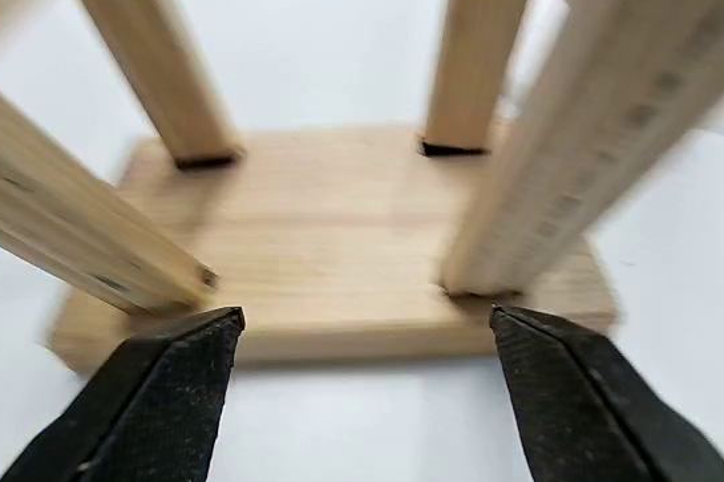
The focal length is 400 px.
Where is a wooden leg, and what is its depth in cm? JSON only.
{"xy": [468, 45], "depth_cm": 17.9}
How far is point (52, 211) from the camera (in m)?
0.112
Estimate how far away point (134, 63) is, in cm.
18.6
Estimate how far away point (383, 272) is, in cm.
16.9
